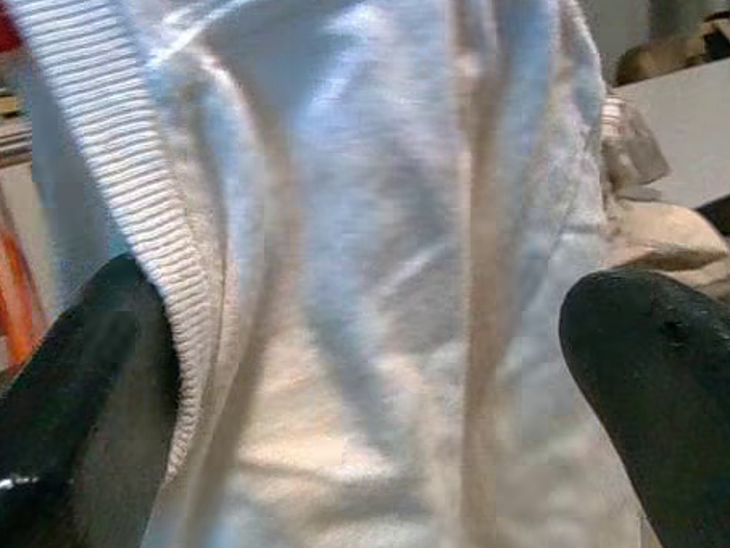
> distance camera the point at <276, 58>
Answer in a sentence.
The point at <276, 58> has a depth from the camera of 9.2 cm.
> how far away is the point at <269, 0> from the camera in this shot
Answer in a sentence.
The camera's distance to the point at <269, 0> comes out to 8.9 cm.
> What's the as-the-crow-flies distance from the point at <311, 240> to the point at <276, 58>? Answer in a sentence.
Between the point at <311, 240> and the point at <276, 58>, the distance is 2.8 cm.
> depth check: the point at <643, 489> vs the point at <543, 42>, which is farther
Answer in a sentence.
Out of the point at <643, 489> and the point at <543, 42>, the one further from the camera is the point at <543, 42>.
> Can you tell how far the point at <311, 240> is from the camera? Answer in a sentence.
The depth of the point at <311, 240> is 10.3 cm.
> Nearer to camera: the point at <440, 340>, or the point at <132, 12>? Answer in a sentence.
Between the point at <440, 340> and the point at <132, 12>, the one that comes first in depth is the point at <132, 12>.
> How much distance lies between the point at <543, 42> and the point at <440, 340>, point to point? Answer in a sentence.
The actual distance between the point at <543, 42> and the point at <440, 340> is close to 5.7 cm.
